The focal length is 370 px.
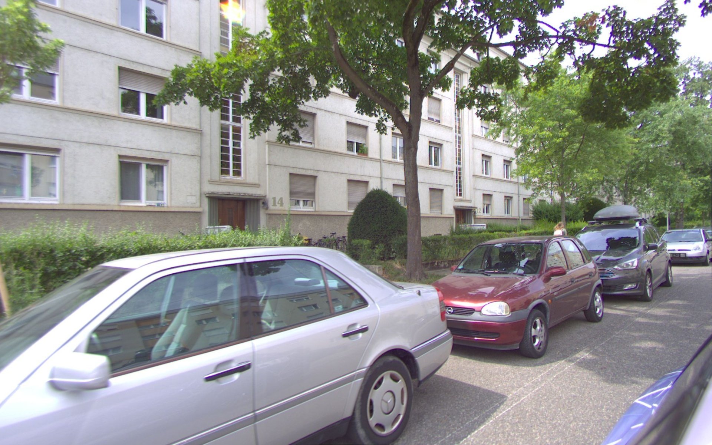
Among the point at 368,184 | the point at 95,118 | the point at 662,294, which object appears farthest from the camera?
the point at 368,184

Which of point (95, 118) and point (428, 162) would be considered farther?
point (428, 162)

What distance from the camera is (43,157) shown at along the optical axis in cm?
1180

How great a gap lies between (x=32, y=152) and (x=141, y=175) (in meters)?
3.01

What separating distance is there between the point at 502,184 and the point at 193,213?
81.5 ft

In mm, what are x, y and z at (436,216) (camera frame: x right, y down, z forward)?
(5677, -142, 24446)

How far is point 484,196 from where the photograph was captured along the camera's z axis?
29.0 m

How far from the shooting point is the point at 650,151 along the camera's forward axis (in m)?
23.8

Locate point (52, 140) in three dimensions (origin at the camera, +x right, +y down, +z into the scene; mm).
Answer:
(-9368, -2334, 11540)

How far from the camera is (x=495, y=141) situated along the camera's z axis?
29.9 metres

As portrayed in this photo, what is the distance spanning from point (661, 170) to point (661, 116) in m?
3.35

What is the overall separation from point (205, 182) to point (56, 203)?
188 inches

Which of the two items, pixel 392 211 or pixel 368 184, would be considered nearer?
pixel 392 211

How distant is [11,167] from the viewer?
11.3 metres

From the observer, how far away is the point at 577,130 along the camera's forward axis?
16493mm

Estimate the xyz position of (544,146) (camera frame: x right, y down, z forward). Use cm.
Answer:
(917, -327, 1743)

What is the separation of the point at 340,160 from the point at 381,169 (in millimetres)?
2969

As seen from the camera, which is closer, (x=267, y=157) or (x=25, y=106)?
(x=25, y=106)

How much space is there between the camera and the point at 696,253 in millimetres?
14061

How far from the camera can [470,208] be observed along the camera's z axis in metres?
27.6

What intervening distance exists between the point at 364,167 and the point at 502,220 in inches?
529

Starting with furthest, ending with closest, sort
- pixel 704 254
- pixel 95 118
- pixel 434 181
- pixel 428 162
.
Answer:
pixel 428 162 → pixel 434 181 → pixel 704 254 → pixel 95 118

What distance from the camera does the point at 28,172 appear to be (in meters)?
11.3
